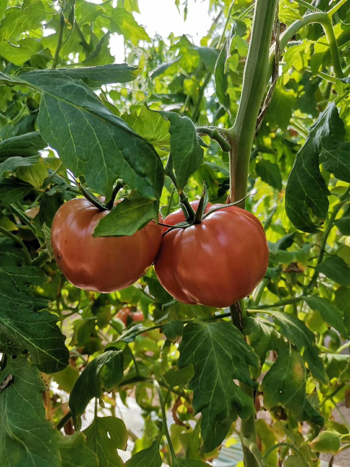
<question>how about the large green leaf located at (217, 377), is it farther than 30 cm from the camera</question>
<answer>Yes.</answer>
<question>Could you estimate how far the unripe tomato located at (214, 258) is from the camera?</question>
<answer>The depth is 45.1 cm.</answer>
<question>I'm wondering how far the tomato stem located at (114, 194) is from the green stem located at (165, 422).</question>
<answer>About 23.4 cm, straight-line.</answer>
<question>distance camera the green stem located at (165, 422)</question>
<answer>Close to 54.9 cm.</answer>
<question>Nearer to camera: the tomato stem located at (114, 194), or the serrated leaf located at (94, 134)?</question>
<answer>Closer: the serrated leaf</answer>
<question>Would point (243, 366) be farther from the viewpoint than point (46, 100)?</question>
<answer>Yes.</answer>
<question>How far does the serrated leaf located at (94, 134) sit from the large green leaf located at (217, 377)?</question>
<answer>About 22.3 cm, straight-line.</answer>
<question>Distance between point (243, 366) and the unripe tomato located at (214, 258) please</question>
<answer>It's about 10.0 cm.</answer>
